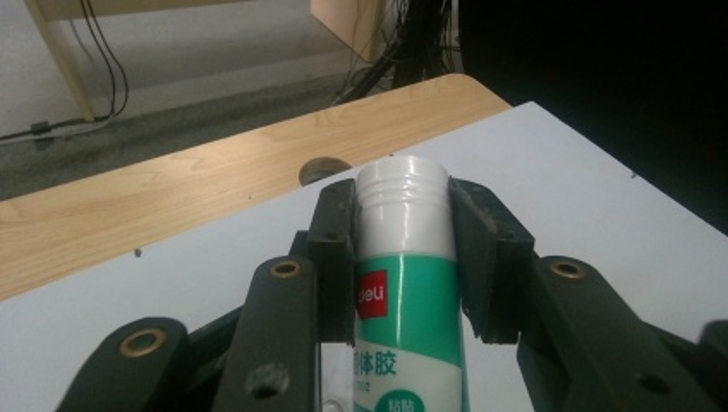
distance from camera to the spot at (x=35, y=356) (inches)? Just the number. 7.4
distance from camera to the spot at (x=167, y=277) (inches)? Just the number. 8.8
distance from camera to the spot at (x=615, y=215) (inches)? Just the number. 12.2
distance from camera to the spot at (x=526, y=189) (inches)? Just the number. 12.5
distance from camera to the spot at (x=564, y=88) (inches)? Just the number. 38.8
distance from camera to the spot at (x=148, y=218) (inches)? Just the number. 10.8
